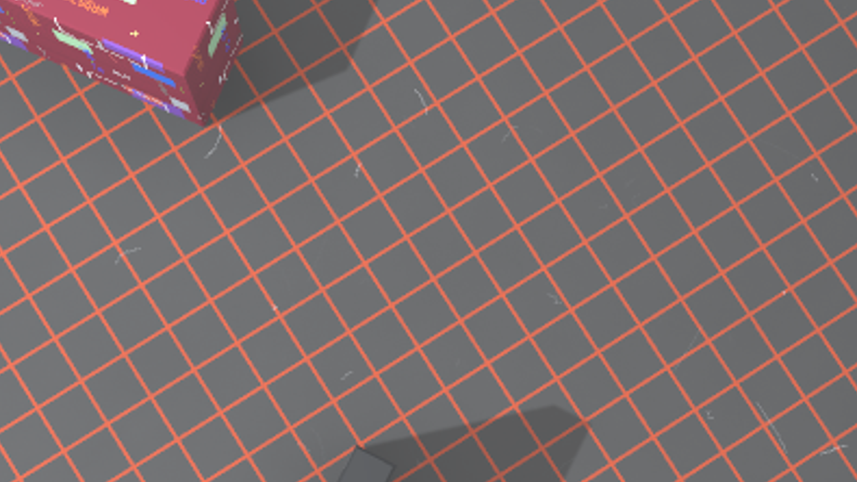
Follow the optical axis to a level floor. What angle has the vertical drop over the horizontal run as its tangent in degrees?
79°
